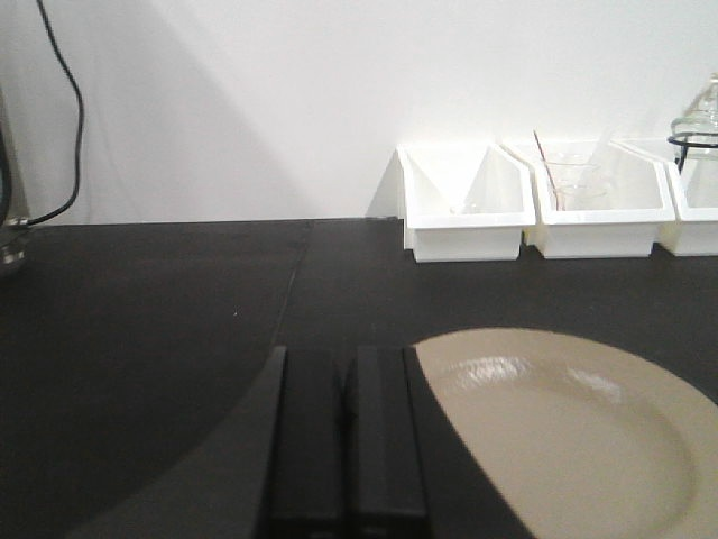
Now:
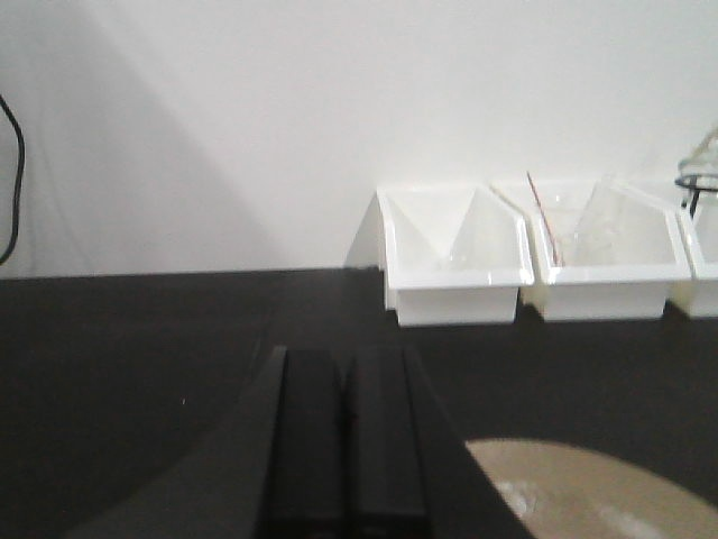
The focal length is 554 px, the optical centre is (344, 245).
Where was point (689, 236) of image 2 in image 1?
[675, 185]
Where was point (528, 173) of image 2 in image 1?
[535, 133]
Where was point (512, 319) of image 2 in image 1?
[516, 256]
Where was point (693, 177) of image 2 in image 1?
[686, 136]
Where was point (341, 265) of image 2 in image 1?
[363, 216]
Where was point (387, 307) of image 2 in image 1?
[405, 247]
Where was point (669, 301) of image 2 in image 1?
[657, 242]
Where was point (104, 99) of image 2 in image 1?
[153, 63]
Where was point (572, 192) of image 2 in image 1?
[575, 149]
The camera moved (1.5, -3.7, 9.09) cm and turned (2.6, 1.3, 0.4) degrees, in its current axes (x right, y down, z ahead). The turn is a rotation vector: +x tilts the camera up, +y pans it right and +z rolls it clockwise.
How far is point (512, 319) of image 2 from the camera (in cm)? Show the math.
Same point in image 1: (516, 256)
Lens distortion: small
With the camera's turn undone = (516, 256) rotated by (-2.6, -1.3, -0.4) degrees = (503, 280)
Parallax in y = 280 - 319 = -39 px
Pixels from centre = 280 - 245 = 35 px
Depth = (focal length * move down - pixels from centre * move ahead) / parallax = (554 * (-3.7) - 35 * 9.09) / (-39) = (-2049.8 - 318.15) / (-39) = -2367.95 / (-39) = 60.7 cm
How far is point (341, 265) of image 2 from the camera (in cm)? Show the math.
Same point in image 1: (363, 216)
Lens distortion: small
With the camera's turn undone = (363, 216) rotated by (-2.6, -1.3, -0.4) degrees = (350, 241)
Parallax in y = 241 - 265 = -24 px
Pixels from centre = 241 - 245 = -4 px
Depth = (focal length * move down - pixels from centre * move ahead) / parallax = (554 * (-3.7) - (-4) * 9.09) / (-24) = (-2049.8 - (-36.36)) / (-24) = -2013.44 / (-24) = 83.9 cm
